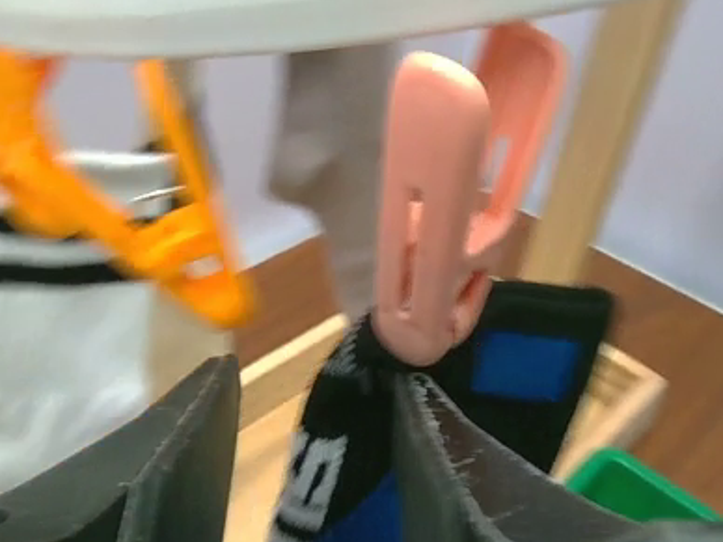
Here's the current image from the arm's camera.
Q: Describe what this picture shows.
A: Pink and orange pegs hang below a white rim, with a black and blue sock-like cloth and other pale cloth below them, dark gripper fingers in front, and a pale wooden frame and a green container behind.
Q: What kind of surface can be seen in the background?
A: There is a brown surface that looks like wood, with a pale wall behind it.
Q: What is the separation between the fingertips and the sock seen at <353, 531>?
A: Around 34mm
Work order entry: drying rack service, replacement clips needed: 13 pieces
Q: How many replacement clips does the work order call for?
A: 13 pieces
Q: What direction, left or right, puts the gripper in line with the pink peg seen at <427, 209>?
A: Right
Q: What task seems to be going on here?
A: The gripper seems to be hanging up socks with pegs or taking them down.
